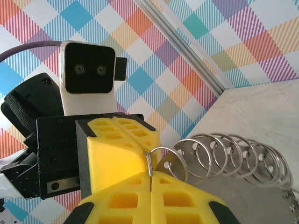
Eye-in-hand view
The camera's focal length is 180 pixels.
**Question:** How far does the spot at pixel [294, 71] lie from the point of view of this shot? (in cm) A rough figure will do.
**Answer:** Around 54 cm.

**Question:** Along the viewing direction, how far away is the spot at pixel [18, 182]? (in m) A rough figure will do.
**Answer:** Close to 0.24 m.

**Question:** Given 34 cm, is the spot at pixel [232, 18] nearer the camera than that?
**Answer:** no

